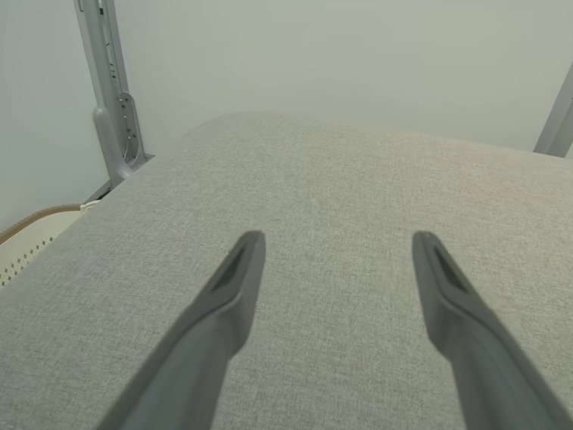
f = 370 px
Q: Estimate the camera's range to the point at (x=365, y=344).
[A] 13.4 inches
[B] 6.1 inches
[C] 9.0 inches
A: [C]
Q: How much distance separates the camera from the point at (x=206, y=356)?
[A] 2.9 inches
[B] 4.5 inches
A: [A]
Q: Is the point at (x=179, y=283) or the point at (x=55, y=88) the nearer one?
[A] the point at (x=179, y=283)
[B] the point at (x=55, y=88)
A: [A]
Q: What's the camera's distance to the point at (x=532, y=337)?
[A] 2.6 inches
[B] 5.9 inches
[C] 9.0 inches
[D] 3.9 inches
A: [C]
